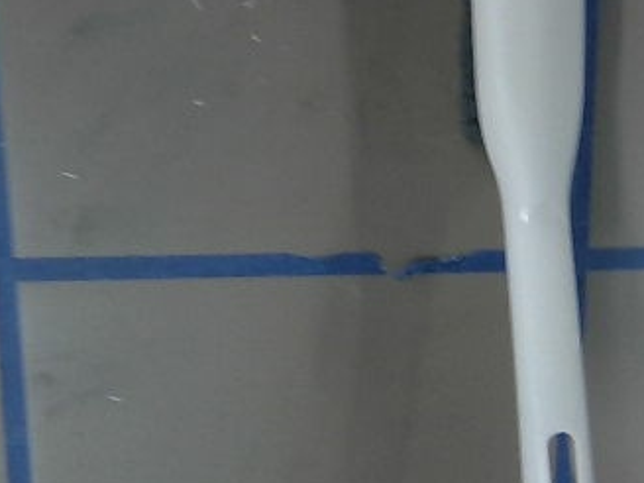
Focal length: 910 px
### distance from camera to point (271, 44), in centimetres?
35.7 centimetres from the camera.

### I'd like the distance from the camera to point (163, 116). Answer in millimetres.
It's 361 millimetres away.

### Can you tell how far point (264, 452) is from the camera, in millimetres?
About 396 millimetres.

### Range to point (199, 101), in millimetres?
Depth: 360 millimetres.

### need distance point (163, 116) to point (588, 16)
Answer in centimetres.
Somewhere around 17.4 centimetres.

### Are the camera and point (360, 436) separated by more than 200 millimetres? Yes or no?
Yes.

